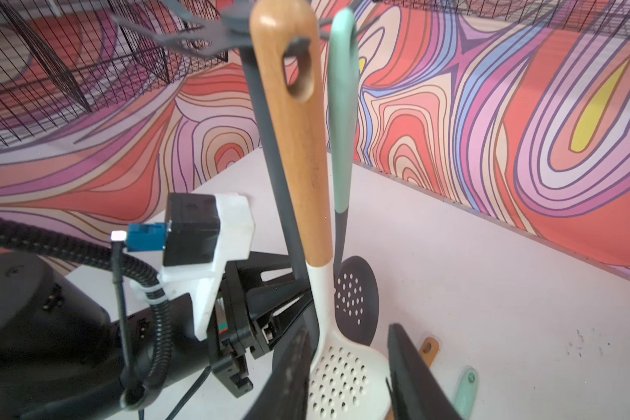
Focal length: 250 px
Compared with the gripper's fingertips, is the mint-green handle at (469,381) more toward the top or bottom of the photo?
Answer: Bottom.
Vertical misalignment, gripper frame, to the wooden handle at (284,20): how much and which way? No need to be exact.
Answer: Up: 4in.
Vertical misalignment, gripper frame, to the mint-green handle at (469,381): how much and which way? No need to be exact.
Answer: Down: 12in.
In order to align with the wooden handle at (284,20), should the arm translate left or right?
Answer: Left.
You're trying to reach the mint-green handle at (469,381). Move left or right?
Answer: Right.
